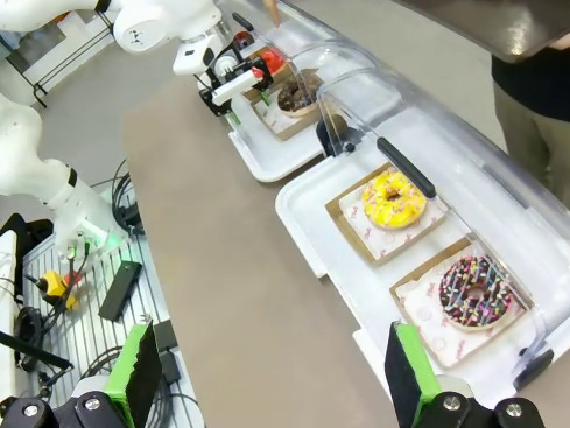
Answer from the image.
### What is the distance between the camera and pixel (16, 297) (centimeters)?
101.0 centimeters.

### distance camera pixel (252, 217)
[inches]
28.3 inches.

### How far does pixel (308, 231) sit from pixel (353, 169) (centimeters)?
12.9 centimeters.

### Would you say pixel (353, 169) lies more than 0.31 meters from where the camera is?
Yes.

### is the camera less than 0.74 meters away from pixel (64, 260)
No.

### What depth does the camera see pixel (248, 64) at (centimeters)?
68.5 centimeters.

